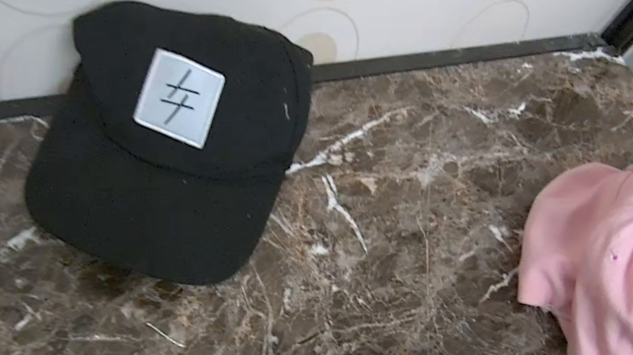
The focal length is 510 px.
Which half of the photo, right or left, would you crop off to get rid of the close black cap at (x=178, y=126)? left
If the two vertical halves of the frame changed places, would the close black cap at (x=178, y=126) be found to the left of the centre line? no
